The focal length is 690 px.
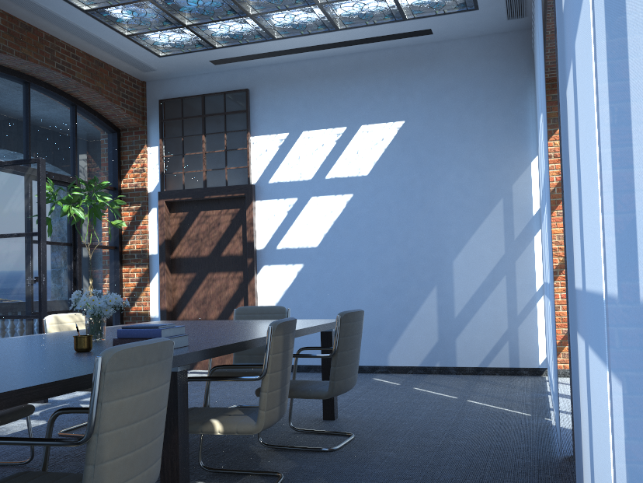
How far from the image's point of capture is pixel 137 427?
7.54ft

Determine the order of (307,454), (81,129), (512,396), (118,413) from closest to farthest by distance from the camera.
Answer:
(118,413)
(307,454)
(512,396)
(81,129)

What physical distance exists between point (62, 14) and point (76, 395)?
401cm

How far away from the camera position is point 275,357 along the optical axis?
11.6ft

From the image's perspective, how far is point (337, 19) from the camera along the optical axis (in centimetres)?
766

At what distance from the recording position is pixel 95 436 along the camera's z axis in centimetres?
210

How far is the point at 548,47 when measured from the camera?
7306mm

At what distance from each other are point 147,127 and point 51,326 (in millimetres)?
4842

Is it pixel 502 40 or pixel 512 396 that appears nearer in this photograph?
pixel 512 396

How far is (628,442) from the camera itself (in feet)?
3.24

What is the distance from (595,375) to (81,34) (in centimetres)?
750

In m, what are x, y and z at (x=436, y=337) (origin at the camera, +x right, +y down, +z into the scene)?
(1.37, 1.14, 8.25)

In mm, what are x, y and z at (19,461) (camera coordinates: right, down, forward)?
(-1928, 1401, 4293)

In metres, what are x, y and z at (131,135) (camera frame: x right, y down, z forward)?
(-2.65, -1.48, 9.56)

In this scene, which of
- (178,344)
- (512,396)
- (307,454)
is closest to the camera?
(178,344)

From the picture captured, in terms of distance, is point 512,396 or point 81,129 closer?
point 512,396

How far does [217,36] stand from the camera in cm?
801

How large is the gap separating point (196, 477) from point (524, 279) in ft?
16.9

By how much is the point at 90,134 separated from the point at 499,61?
17.3 ft

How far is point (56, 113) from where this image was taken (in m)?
8.42

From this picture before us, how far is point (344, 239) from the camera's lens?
8651 mm

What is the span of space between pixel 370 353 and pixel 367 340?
0.17 metres

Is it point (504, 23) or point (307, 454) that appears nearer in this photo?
point (307, 454)
